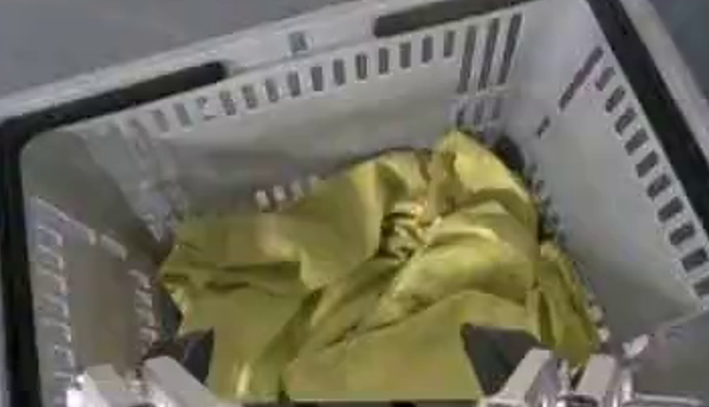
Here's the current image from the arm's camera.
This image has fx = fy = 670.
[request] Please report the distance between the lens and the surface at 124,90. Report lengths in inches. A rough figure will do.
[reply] 16 in
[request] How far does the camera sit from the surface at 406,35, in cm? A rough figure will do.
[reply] 44 cm
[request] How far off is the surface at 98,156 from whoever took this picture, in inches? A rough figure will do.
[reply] 18 in
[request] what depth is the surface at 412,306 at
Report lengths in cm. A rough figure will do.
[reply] 48 cm
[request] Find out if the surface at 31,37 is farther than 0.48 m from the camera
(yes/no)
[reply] yes
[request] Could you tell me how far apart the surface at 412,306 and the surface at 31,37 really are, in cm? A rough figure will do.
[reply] 52 cm
